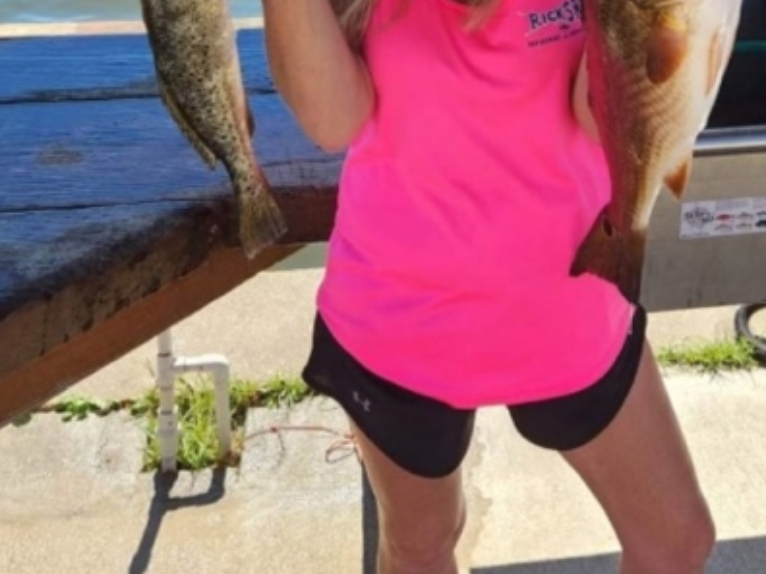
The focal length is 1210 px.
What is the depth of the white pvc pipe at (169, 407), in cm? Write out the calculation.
Endpoints: (169, 329), (173, 472)
Actual size ≈ 39.2 cm
Apparent size = √((173 - 169)² + (472 - 329)²) = 143 px
Distance = focal length × actual size / apparent size = 1210 × 39.2 / 143 = 331.7 cm
